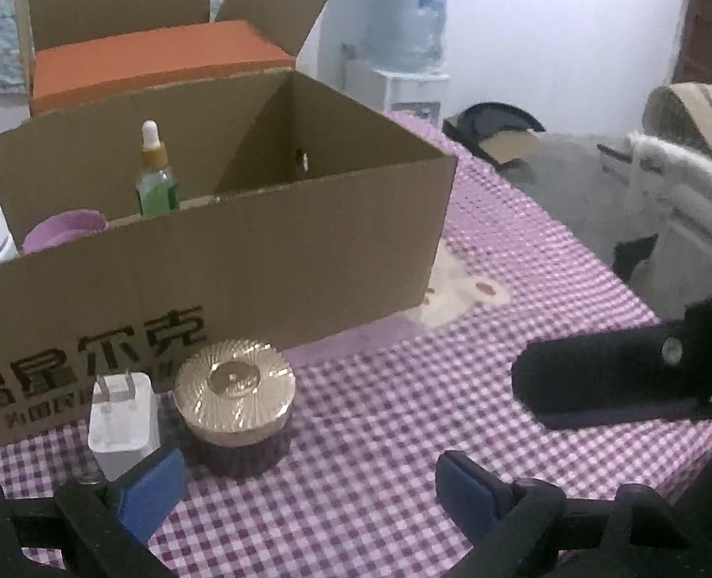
distance from camera to the point at [496, 387]? Roughly is fine.
Answer: Approximately 11 inches.
How big is the depth gap between the point at [413, 316] and the point at [111, 320]? Roughly is fine.
Answer: Approximately 5 inches.
Checking: how far is the point at [126, 308] from my camera right now? Roughly is fine.
Answer: Approximately 8 inches.
What's the straight distance from the point at [413, 316] over to the point at [634, 127]? Roughly is fine.
Answer: Approximately 118 inches.
